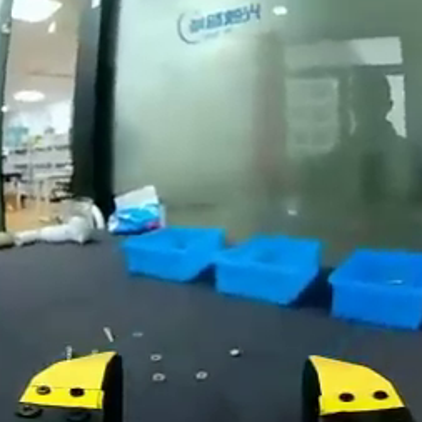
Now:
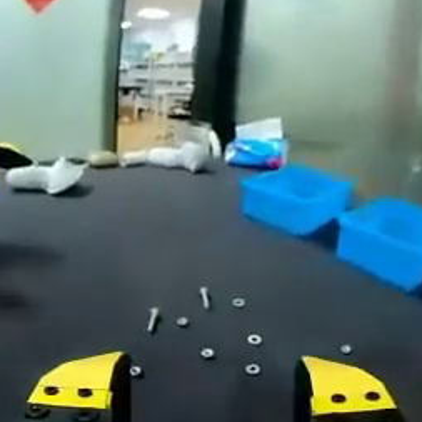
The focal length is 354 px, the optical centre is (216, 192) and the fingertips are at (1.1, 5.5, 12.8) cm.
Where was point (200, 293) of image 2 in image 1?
[104, 331]
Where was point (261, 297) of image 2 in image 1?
[156, 328]
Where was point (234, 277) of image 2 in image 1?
[131, 318]
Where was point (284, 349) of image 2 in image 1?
[184, 360]
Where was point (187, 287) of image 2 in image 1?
[93, 330]
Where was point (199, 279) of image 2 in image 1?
[102, 322]
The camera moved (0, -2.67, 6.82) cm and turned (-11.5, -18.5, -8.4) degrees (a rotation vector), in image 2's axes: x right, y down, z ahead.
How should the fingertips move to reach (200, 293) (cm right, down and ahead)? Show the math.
Same point in image 1: (104, 331)
Lens distortion: too large to triangulate
Depth by eye ≈ 31.8 cm
Right of the camera ≈ -1.4 cm
Down from the camera ≈ 9.3 cm
From the fingertips = (right, down, depth) − fingertips = (-1.4, 9.3, 31.8) − (1.1, 5.5, 12.8) = (-2.5, 3.8, 19.0) cm
Would closing now pinch that exact spot? no
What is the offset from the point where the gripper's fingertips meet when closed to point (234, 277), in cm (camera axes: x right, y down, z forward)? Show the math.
Same point in image 1: (131, 318)
Lens distortion: too large to triangulate
Depth by eye ≈ 35.0 cm
Right of the camera ≈ 1.8 cm
Down from the camera ≈ 8.6 cm
From the fingertips = (right, down, depth) − fingertips = (1.8, 8.6, 35.0) − (1.1, 5.5, 12.8) = (0.7, 3.1, 22.2) cm
Would closing now pinch that exact spot? no
